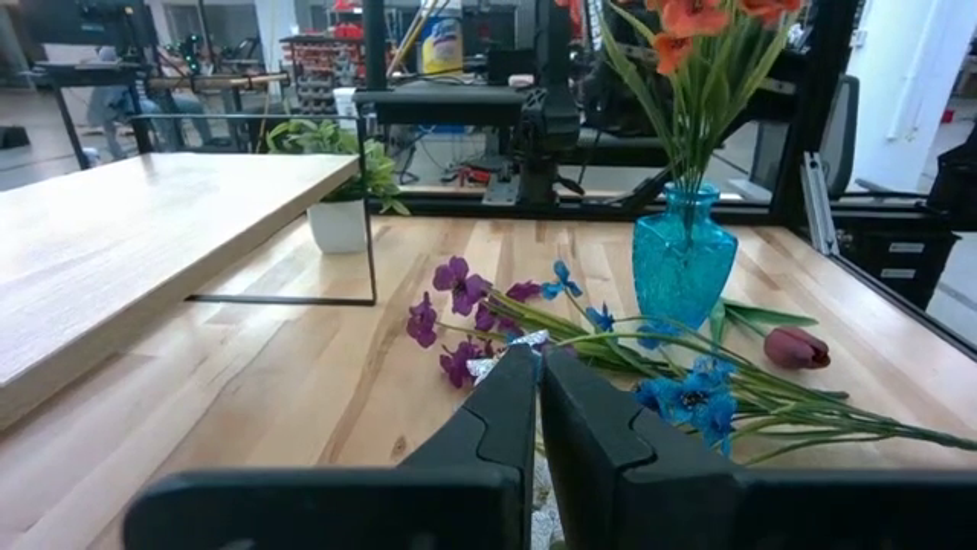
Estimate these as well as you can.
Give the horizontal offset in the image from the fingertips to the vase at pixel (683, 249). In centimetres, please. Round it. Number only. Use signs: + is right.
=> 15
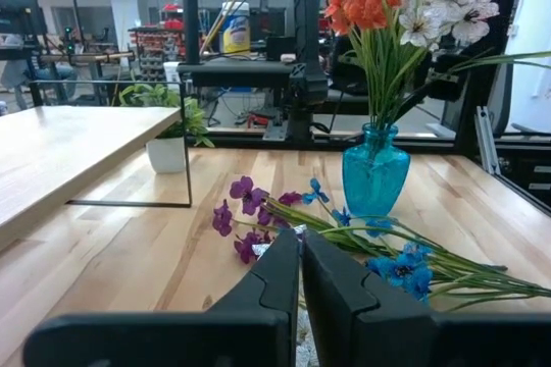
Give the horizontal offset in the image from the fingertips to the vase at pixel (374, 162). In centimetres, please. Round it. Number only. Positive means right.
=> 13
